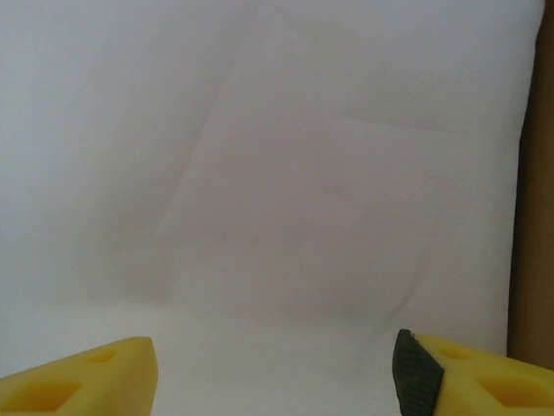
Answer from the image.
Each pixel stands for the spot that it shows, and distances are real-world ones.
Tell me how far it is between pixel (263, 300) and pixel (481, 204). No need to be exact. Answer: Around 60mm.
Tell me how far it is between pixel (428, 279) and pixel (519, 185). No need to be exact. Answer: Around 32mm.
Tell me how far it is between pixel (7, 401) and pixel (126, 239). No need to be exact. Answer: Around 52mm.
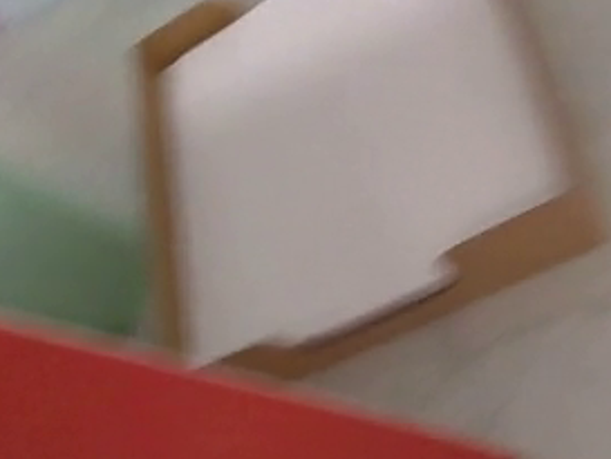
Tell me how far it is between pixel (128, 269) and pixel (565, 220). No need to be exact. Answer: Around 260mm.
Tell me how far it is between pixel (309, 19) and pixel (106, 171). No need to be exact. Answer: Around 187mm.
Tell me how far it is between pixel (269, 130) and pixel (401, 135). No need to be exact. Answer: Around 81mm.
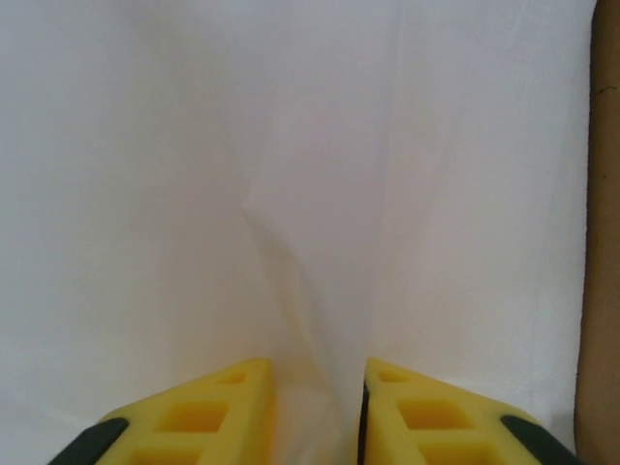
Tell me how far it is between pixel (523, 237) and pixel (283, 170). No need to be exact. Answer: Around 62mm.
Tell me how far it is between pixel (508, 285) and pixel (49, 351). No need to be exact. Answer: Around 110mm.
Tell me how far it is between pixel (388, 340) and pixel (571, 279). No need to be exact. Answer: Around 52mm.
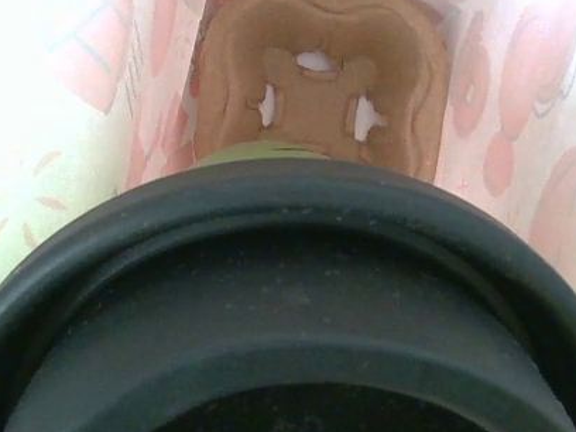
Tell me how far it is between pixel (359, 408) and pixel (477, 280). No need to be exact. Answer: Around 21mm.
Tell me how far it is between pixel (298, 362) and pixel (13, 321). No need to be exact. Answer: Around 33mm.
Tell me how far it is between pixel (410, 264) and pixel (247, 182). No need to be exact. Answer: Around 21mm.
